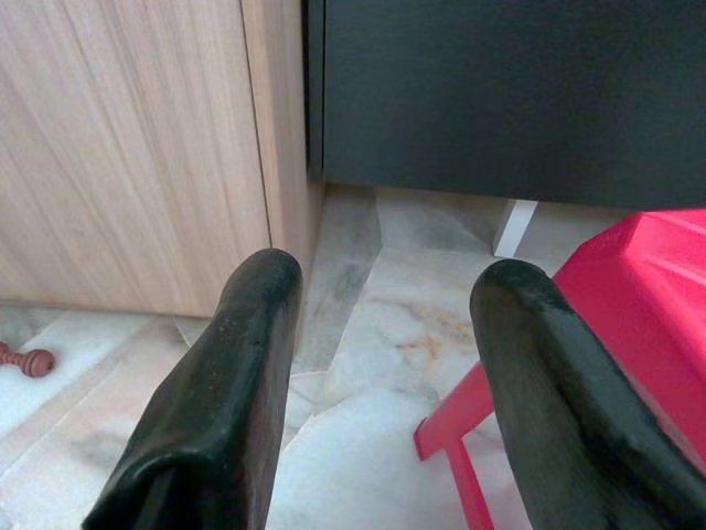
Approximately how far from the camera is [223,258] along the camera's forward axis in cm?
53.3

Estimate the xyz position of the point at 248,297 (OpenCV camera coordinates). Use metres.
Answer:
(-0.019, 0.006, 0.081)

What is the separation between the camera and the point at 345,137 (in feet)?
1.941

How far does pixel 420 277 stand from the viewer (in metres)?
0.840

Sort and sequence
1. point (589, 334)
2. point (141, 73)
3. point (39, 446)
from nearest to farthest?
point (589, 334), point (141, 73), point (39, 446)

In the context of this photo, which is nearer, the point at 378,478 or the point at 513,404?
the point at 513,404

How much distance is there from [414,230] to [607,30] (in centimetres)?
50.9

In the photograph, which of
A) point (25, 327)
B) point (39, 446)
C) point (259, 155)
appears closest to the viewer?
point (259, 155)

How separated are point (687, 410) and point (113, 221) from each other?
528mm

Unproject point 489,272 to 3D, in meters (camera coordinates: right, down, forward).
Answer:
(0.029, 0.001, 0.099)

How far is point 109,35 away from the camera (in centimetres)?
33.8

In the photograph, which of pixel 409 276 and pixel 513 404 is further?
pixel 409 276

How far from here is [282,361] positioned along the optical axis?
0.084 meters

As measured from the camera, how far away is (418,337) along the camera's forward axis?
754mm

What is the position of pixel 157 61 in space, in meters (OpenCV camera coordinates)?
(-0.156, -0.161, 0.351)

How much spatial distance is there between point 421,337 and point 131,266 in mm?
452

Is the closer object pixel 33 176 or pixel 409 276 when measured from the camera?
pixel 33 176

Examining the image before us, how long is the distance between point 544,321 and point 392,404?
62.8 cm

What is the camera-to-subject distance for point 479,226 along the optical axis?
0.942 metres

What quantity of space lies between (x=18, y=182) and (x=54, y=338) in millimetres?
334

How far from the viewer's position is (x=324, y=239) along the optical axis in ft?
2.911

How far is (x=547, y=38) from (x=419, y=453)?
0.536 m

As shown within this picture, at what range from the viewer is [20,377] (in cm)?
65.7
